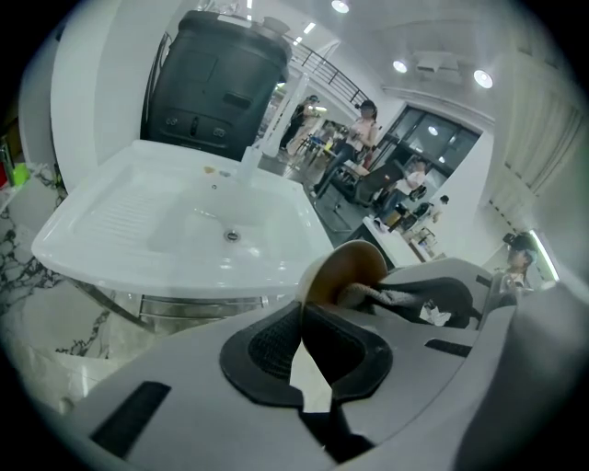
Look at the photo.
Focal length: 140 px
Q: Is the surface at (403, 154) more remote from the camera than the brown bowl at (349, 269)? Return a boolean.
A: true
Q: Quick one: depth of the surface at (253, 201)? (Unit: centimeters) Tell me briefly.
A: Measured from the camera, the surface at (253, 201) is 50.1cm away.
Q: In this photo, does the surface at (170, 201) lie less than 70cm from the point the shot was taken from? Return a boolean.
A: true
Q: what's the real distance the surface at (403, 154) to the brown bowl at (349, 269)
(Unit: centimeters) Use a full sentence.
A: The vector from the surface at (403, 154) to the brown bowl at (349, 269) has a length of 623.4cm.
